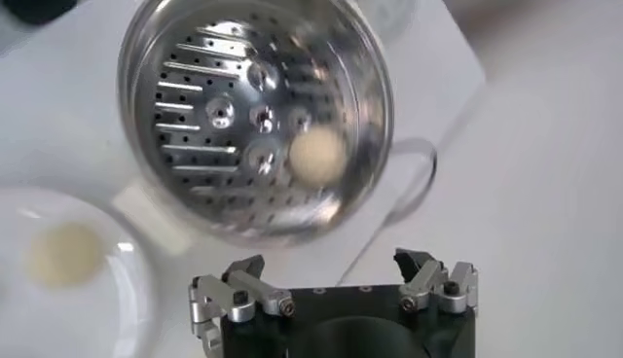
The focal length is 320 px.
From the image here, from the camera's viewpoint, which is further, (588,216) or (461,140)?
(461,140)

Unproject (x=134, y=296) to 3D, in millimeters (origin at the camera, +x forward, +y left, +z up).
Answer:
(455, 256, -159)

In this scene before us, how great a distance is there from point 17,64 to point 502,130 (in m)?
0.785

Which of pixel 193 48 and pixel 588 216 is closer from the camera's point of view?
pixel 193 48

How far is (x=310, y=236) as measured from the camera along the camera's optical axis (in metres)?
0.352

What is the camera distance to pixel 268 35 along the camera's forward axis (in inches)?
15.82

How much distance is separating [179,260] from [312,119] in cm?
29.9

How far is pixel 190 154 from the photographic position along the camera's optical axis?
1.203 ft

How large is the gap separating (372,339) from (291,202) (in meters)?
0.295

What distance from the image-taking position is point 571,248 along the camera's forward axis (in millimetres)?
430

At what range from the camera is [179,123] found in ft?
1.183

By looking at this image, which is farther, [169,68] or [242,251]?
[242,251]

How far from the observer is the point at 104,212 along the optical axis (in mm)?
436

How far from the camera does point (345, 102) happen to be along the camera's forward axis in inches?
17.34

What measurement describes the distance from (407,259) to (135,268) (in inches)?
16.07

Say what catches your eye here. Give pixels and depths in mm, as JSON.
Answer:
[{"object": "steamer", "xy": [176, 59], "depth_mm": 359}]

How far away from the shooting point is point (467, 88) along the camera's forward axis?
75.1 centimetres

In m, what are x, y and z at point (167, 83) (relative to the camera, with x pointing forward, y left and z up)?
(0.355, 0.163, 0.114)
